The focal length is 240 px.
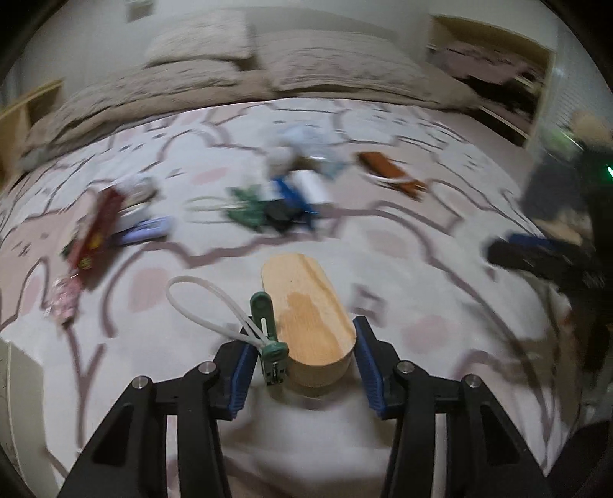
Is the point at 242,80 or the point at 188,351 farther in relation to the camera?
the point at 242,80

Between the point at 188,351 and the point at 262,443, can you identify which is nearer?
the point at 262,443

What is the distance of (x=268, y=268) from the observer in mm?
145

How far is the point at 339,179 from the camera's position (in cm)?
28.9

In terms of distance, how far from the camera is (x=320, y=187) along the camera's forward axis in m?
0.239

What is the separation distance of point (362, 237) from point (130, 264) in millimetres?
222

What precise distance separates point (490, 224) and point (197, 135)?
0.503 metres

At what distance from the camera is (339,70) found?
57.1 centimetres

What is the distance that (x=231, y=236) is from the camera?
0.201m

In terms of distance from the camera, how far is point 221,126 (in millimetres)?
383

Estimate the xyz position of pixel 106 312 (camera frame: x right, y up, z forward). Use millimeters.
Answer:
(-168, -42, 145)

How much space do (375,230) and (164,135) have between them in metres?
0.445

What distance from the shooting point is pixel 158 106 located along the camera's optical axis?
455 mm

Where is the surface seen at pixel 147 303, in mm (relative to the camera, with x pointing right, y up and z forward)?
(-123, -32, 154)

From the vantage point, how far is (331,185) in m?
0.275

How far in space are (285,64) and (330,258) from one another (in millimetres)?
715

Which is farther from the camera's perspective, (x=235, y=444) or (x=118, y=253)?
(x=118, y=253)
